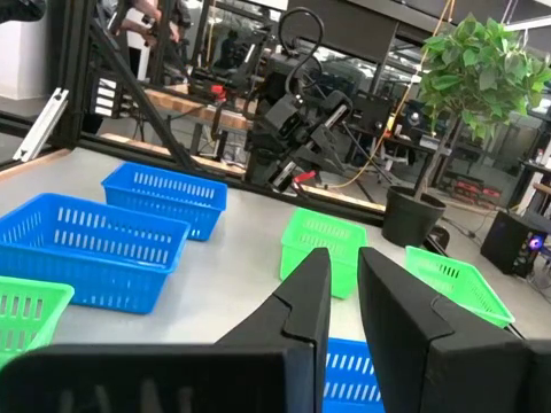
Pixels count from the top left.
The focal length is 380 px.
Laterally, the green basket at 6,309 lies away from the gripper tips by 22.7 centimetres left.
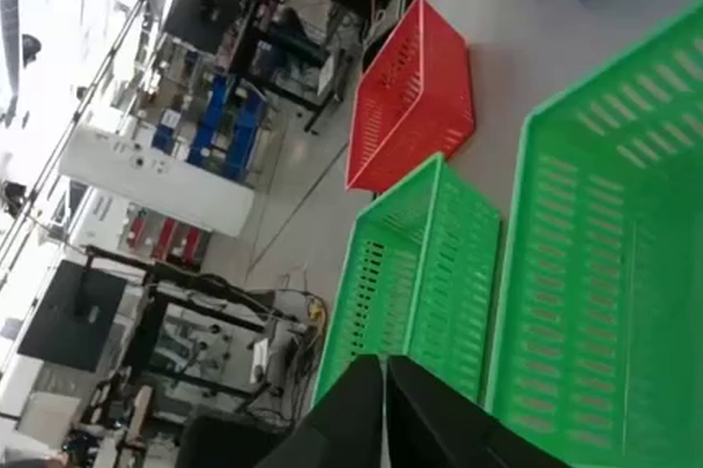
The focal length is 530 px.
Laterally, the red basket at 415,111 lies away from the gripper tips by 5.2 centimetres right.
